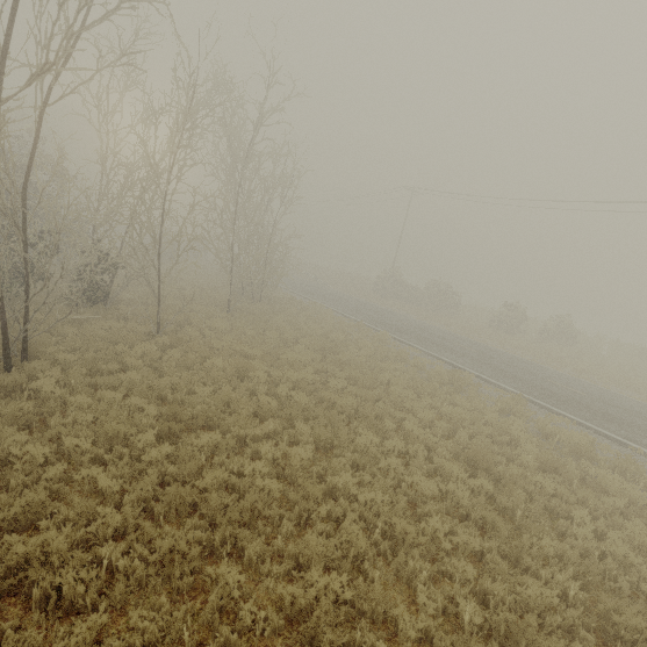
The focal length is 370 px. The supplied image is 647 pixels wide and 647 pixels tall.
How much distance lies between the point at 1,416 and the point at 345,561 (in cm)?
736

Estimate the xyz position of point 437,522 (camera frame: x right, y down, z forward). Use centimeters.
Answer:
(212, 372, 681)

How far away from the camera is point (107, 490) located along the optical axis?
5945 mm

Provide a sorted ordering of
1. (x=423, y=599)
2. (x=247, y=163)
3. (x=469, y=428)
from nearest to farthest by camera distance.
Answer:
(x=423, y=599), (x=469, y=428), (x=247, y=163)

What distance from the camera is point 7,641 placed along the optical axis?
3742mm

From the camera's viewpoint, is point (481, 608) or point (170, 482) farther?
point (170, 482)

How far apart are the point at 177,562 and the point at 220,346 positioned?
963 centimetres

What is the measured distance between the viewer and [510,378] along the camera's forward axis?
1761cm

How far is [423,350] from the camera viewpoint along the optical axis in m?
20.4

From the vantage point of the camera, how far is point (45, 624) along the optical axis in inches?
163

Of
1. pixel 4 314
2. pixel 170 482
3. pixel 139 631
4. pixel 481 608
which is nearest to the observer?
pixel 139 631

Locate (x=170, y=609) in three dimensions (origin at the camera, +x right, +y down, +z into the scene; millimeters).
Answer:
(-1897, 3541, 4362)

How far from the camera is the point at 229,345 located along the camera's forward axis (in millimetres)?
14385

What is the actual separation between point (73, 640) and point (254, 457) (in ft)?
15.6

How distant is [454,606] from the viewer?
5123mm

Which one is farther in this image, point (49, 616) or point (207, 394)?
point (207, 394)

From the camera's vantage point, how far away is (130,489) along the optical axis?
6.04 meters

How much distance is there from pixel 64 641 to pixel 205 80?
20.3 metres

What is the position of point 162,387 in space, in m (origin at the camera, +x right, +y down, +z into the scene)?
(-4.44, 1.78, 10.02)

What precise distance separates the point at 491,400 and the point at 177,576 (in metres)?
13.1

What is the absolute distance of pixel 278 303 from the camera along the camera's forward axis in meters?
26.5

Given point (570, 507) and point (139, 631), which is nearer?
point (139, 631)
